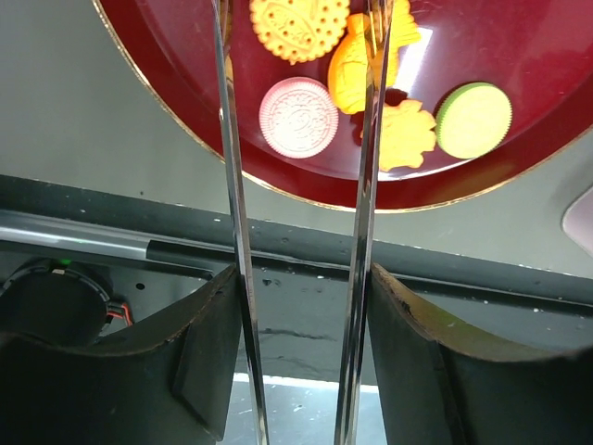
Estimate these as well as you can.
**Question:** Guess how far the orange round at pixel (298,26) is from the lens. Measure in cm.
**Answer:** 17.5 centimeters

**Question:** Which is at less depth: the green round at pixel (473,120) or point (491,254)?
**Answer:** the green round at pixel (473,120)

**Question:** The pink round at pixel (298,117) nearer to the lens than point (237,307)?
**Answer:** no

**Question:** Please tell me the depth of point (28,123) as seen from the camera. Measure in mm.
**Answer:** 201 millimeters

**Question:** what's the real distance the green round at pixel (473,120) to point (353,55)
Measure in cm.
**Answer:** 8.5 centimeters

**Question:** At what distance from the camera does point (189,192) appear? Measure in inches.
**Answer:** 9.1 inches

